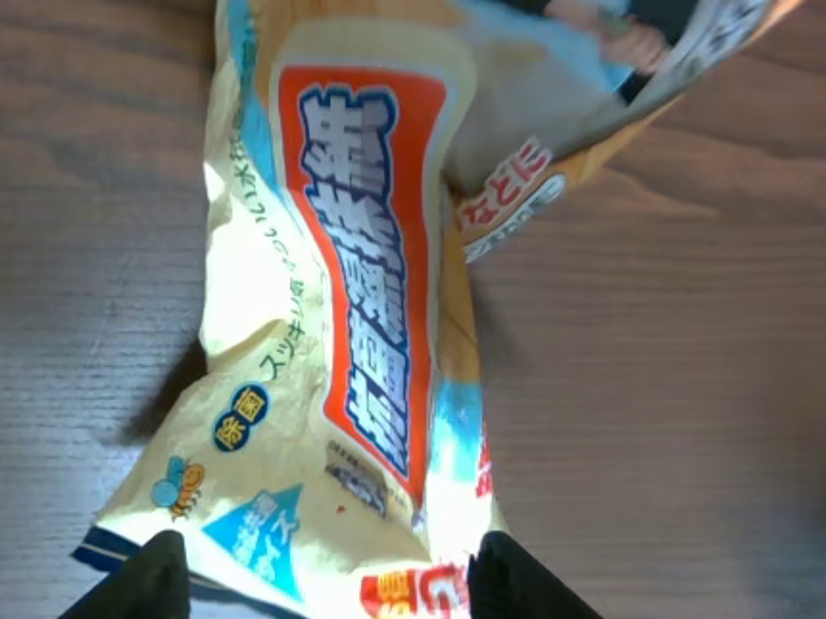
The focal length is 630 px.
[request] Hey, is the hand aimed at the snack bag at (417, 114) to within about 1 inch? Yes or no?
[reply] no
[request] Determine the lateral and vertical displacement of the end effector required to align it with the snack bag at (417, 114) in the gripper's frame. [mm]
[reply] 15 millimetres to the right, 62 millimetres up
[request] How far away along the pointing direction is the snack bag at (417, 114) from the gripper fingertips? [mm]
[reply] ~34 millimetres
